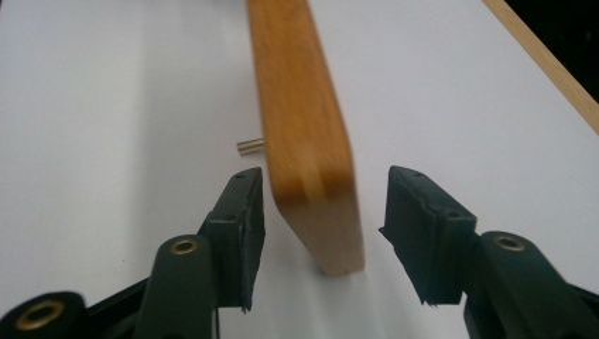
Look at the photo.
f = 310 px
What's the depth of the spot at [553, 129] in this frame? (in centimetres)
Approximately 29.8 cm.

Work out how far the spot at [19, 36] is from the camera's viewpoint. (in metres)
Approximately 0.202 m.

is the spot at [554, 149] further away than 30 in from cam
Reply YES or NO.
NO.

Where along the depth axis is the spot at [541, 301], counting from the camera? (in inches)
Approximately 2.0 in.

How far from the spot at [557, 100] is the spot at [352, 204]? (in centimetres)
Approximately 36.1 cm.

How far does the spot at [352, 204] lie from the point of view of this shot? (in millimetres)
Approximately 93 mm.

